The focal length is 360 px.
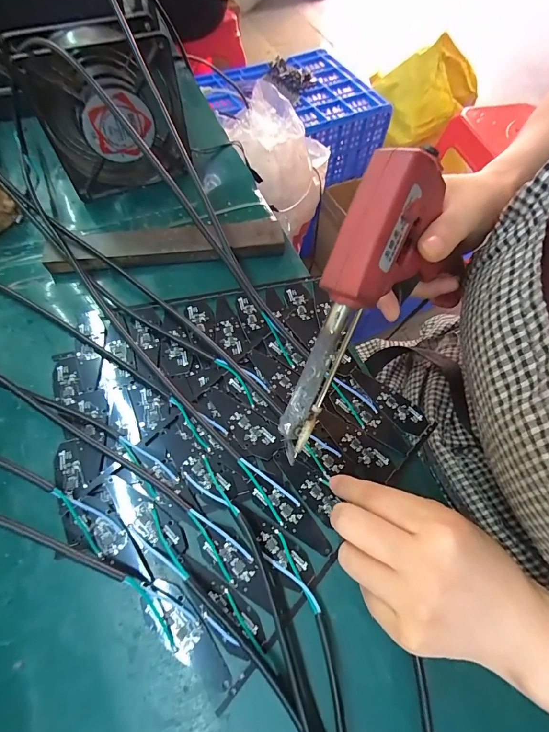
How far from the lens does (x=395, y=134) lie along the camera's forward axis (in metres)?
1.25

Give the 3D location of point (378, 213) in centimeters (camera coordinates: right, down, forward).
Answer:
(5.3, -7.7, 18.0)

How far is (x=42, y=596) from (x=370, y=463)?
0.22 metres

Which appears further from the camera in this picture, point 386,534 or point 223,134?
point 223,134

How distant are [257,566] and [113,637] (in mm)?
88

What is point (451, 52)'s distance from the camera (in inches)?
49.06

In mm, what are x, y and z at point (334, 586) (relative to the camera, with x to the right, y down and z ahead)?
(37, 136, 220)

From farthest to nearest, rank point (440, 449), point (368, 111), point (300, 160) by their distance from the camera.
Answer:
point (368, 111), point (300, 160), point (440, 449)

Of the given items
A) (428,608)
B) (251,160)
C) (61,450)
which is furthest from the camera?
(251,160)

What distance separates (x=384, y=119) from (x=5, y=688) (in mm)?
1431

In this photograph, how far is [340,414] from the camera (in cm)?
26.4

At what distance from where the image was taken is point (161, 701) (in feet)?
0.63

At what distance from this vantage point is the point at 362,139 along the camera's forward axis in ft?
3.77

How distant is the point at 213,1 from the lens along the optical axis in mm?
1093

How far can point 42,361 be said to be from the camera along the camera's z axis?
283 mm

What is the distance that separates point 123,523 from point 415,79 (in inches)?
61.96

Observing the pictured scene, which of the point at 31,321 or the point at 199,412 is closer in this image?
the point at 199,412

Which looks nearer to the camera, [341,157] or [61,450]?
[61,450]

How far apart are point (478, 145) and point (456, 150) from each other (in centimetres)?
6.1

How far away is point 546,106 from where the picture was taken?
0.29m

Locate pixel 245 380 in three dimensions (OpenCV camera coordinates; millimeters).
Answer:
(-22, 11, 271)

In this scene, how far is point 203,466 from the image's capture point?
0.24 meters

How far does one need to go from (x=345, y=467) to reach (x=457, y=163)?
3.935ft
